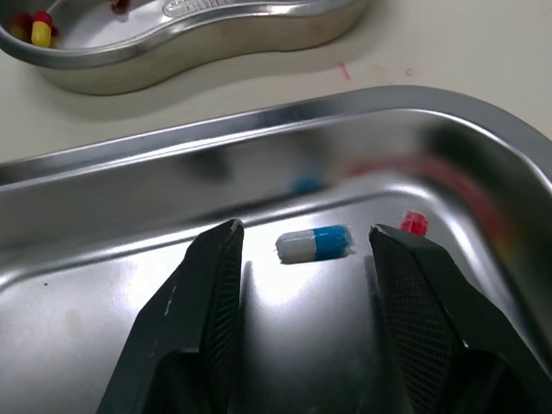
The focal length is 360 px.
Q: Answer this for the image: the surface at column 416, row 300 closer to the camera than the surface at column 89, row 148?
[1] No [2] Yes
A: [2] Yes
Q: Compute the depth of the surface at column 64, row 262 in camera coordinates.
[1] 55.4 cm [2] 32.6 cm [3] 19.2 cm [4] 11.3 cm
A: [4] 11.3 cm
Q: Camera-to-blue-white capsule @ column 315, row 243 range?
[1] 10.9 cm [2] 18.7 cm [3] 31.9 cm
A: [1] 10.9 cm
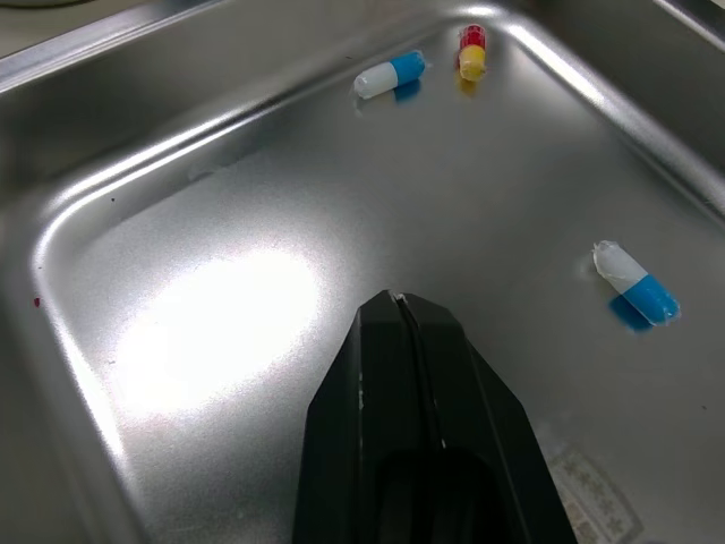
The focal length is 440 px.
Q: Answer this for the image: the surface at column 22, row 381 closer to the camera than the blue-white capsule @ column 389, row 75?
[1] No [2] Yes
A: [2] Yes
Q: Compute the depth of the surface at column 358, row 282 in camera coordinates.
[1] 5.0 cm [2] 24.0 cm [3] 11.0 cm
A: [3] 11.0 cm
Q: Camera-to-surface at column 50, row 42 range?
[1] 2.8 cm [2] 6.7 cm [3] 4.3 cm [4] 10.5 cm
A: [4] 10.5 cm
